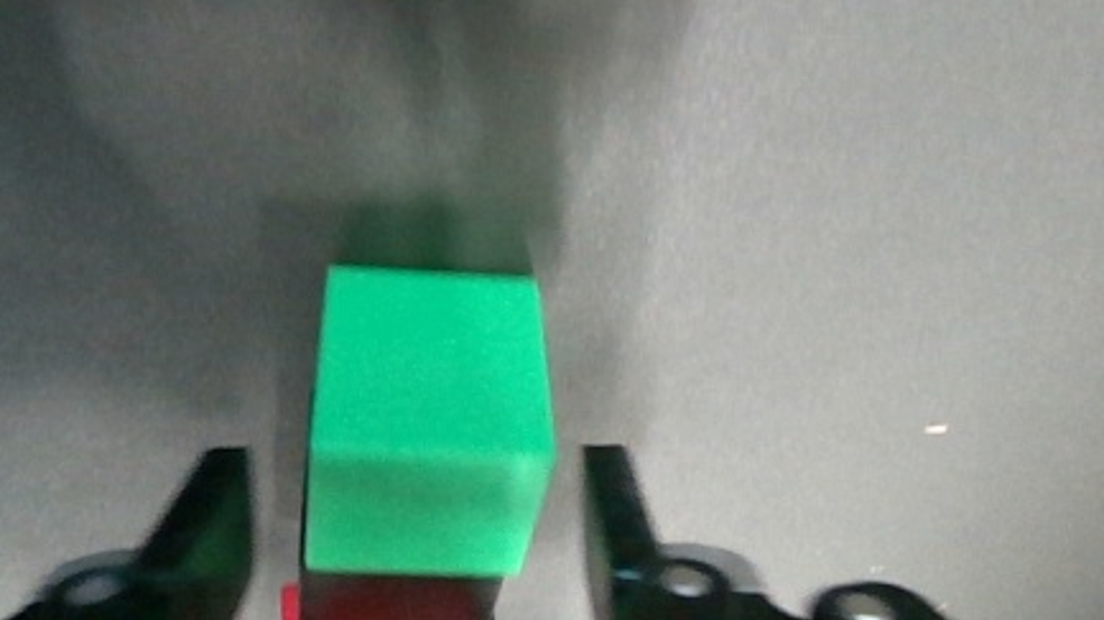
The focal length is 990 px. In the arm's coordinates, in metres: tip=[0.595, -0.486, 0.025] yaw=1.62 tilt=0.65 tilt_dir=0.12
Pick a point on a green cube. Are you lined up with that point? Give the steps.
Green cube: at (434, 442)
Spot straight below the gripper: (417, 540)
Error right in the image ≈ 0.005 m
Error up in the image ≈ 0.042 m
Image right, in the arm's axes = (cos(yaw), sin(yaw)) = (cos(1.62), sin(1.62)) = (-0.049, 0.999)
Image up, in the arm's axes = (-sin(yaw), cos(yaw)) = (-0.999, -0.049)
Move = error right × image right + error up × image up = 0.005 × (-0.049, 0.999) + 0.042 × (-0.999, -0.049) = (-0.042, 0.003) m
New position = tip + move = (0.595, -0.486) + (-0.042, 0.003) = (0.553, -0.483) m
Distance to move = √((-0.042)² + 0.003²) = 0.042 m
Lined up (within 0.02 m)? 0.042 ≥ 0.02, so no
